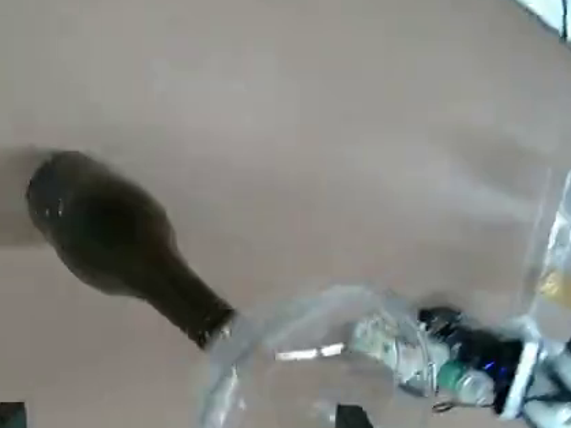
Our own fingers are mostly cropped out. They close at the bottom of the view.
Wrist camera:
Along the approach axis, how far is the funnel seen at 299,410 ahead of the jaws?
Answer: 0.053 meters
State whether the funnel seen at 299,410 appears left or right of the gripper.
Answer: Right
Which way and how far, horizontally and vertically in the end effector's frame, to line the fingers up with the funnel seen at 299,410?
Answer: Right 0.042 meters and down 0.024 meters
